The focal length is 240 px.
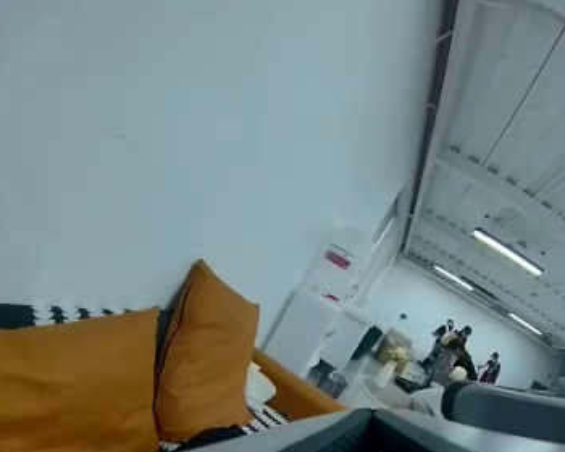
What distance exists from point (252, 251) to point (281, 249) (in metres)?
0.216

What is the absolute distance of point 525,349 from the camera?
10.190ft

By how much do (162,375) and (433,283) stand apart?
5.427 metres

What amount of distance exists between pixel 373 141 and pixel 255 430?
1639 mm

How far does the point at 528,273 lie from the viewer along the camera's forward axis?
8.868 ft

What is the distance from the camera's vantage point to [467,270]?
420.3 centimetres

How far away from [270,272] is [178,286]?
20.39 inches

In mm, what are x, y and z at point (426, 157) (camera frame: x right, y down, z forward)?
(1547, -864, 2465)

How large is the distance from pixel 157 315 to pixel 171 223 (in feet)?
0.787

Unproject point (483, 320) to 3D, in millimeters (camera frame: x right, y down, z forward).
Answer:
(4335, 1920, 3798)

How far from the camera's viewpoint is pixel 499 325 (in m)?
3.588

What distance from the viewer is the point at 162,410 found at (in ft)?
1.828

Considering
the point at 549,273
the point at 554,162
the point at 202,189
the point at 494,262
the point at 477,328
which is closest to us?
the point at 202,189

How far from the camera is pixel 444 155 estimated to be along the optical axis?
2.323 meters

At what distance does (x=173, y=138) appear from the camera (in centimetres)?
59.6

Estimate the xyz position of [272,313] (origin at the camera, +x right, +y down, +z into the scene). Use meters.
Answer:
(-0.080, 0.509, 1.408)

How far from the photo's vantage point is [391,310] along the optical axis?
477.6cm

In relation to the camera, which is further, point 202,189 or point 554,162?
point 554,162

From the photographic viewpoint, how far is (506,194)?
192.4 centimetres

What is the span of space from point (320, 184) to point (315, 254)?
1.633 ft

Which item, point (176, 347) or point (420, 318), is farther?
point (420, 318)

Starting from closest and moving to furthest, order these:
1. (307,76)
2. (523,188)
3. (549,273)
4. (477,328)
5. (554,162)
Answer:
1. (307,76)
2. (554,162)
3. (523,188)
4. (549,273)
5. (477,328)

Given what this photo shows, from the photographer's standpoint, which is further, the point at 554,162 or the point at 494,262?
the point at 494,262
